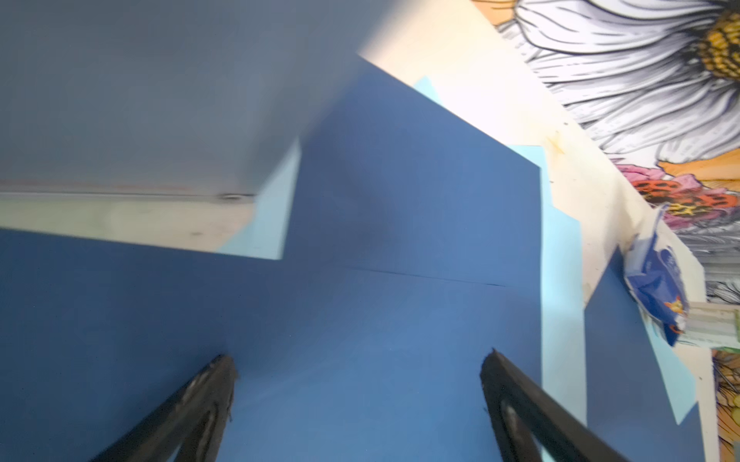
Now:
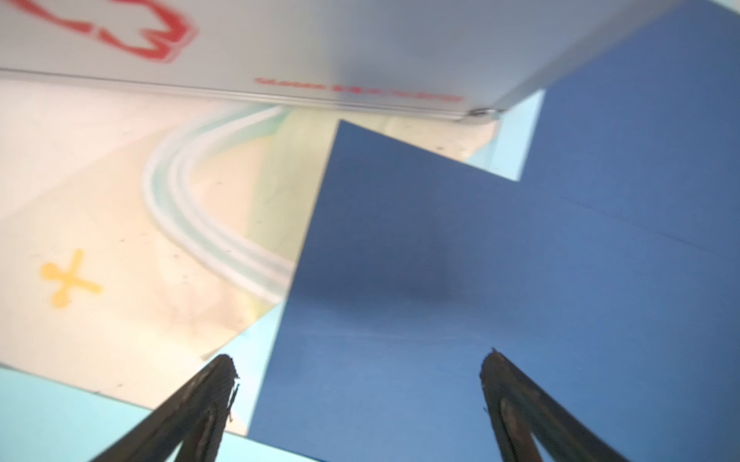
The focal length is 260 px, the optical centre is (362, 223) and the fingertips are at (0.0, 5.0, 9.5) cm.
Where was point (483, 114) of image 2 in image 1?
[235, 198]
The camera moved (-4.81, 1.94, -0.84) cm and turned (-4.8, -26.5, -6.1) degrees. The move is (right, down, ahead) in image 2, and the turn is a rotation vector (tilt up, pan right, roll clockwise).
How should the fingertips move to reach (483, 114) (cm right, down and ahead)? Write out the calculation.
Same point in image 1: (235, 198)
Lens distortion: small
With the camera's turn undone = (235, 198) rotated by (4.8, 26.5, 6.1) degrees = (367, 173)
Parallax in x = 367 − 483 = -116 px
Pixels from centre = 367 − 362 = 5 px
Depth = (focal length × move right − pixels from centre × move ahead) ÷ parallax = (260 × (-4.81) − 5 × (-0.84)) ÷ (-116) = (-1250.6 − (-4.2)) ÷ (-116) = -1246.4 ÷ (-116) = 10.7 cm
Right of the camera ≈ 5.0 cm
Down from the camera ≈ -4.3 cm
Offset = (right, down, depth) − fingertips = (5.0, -4.3, 10.7) − (0.0, 5.0, 9.5) = (5.0, -9.3, 1.2) cm
Between the fingers? no
